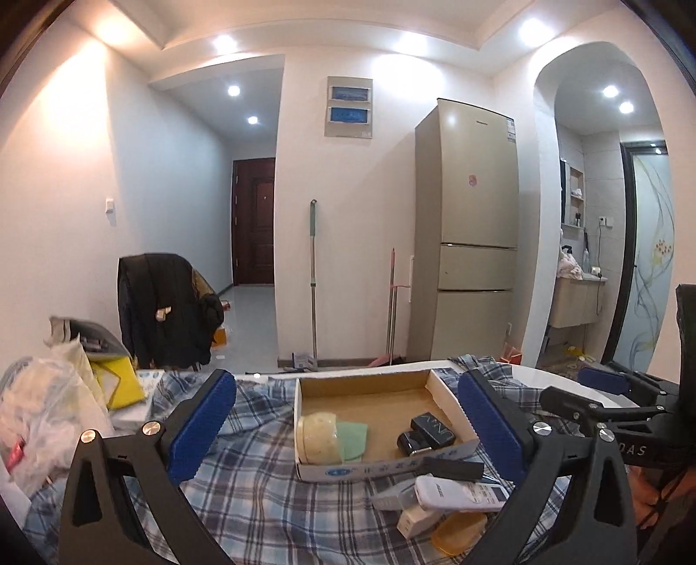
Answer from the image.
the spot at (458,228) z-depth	1.28 meters
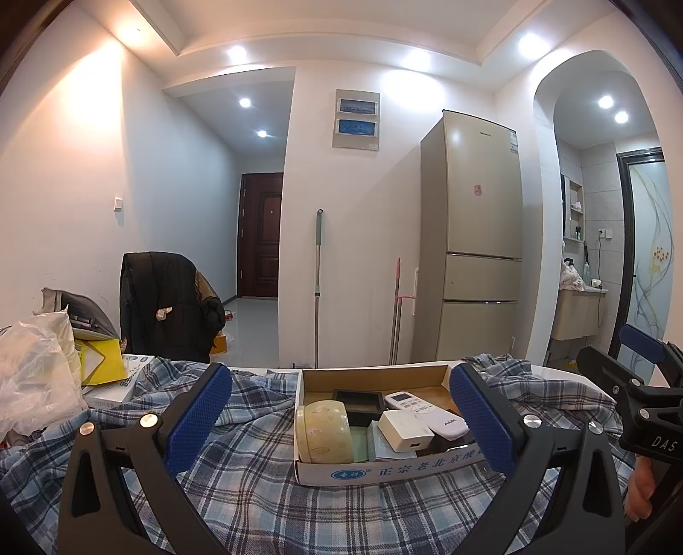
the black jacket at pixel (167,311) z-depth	1.18 meters
